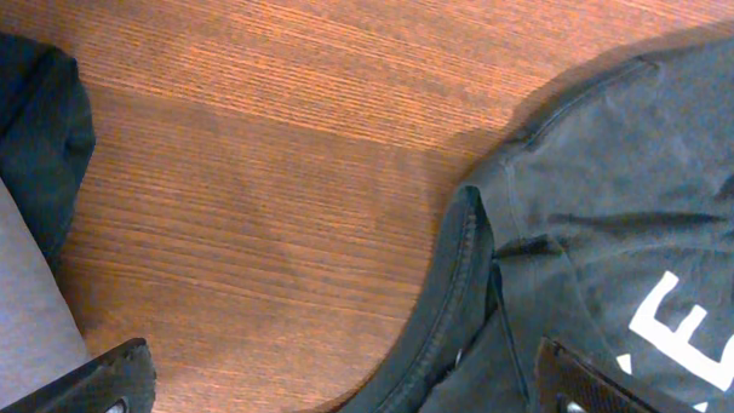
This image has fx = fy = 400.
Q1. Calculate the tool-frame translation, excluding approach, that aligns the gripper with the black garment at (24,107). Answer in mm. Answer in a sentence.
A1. The alignment correction needed for the black garment at (24,107) in the gripper frame is 139 millimetres left and 42 millimetres up.

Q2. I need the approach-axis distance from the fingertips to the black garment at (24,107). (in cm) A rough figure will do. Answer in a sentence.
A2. The approach-axis offset between the TCP and the black garment at (24,107) is 10 centimetres.

